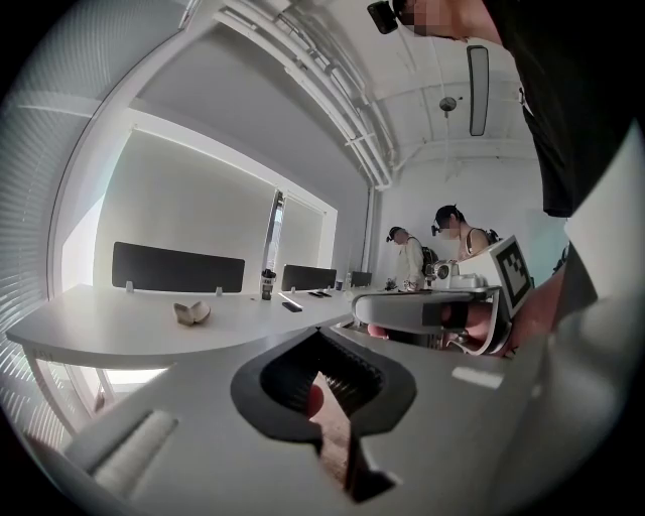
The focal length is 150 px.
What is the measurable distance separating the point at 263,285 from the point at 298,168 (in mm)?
1252

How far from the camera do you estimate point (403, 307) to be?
0.373 ft

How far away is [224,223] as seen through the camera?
3.478 ft

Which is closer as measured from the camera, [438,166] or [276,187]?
[276,187]

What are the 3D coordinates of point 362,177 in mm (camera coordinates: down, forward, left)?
(-1611, 2904, -832)

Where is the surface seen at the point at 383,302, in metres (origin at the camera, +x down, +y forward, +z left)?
(0.041, 0.122, -0.053)

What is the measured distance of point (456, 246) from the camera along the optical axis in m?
2.430

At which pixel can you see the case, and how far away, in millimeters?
[190, 313], 498 millimeters

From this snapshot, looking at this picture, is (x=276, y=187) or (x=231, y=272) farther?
(x=276, y=187)

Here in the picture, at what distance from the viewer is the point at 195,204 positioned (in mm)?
864

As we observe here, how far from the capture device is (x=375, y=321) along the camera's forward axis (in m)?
0.127

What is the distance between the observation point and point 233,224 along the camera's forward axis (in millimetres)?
1119

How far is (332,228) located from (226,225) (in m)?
1.335

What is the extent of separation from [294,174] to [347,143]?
4.105 feet

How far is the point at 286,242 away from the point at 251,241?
16.75 inches

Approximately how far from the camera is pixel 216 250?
102.0 centimetres

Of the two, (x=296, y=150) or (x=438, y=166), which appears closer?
(x=296, y=150)

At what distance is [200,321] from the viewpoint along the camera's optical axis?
1.577ft
